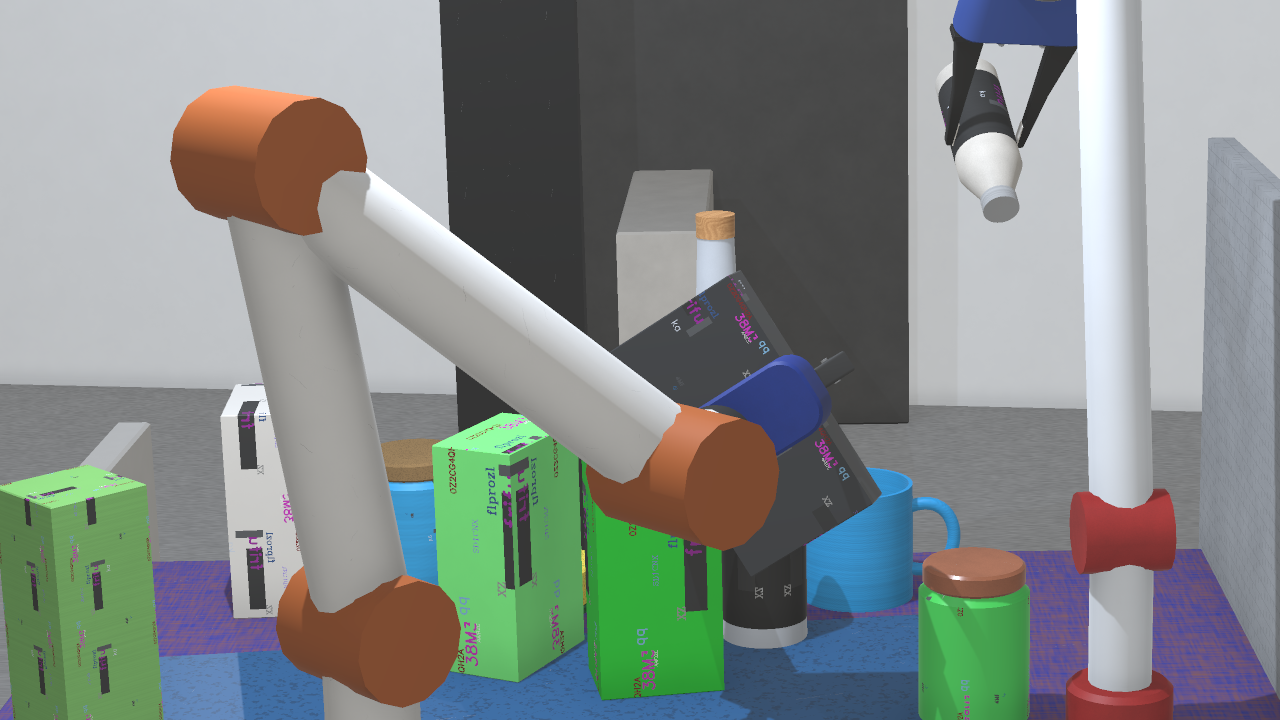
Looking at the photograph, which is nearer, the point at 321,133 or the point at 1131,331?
the point at 321,133

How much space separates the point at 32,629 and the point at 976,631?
24.40 inches

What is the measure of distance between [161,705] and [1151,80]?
341.0 cm

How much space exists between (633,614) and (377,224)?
1.617 ft

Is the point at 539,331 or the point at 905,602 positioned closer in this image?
the point at 539,331

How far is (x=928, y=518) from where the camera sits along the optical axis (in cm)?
438.4

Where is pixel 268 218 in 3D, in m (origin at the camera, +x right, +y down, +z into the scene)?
(-0.200, -0.076, 1.438)

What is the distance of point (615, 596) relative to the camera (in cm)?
185.4

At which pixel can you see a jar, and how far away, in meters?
(974, 636), 1.761 meters

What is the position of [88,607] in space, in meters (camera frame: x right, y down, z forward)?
(-0.358, 0.160, 1.729)

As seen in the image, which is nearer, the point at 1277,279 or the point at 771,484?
the point at 771,484

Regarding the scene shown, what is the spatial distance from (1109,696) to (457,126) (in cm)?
208.5

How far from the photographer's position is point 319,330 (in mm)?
1483

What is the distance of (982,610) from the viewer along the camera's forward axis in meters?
1.756

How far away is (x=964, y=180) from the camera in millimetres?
2196

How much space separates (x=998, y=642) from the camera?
1763mm

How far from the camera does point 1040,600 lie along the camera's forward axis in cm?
205.8

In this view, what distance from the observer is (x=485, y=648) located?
6.286 feet
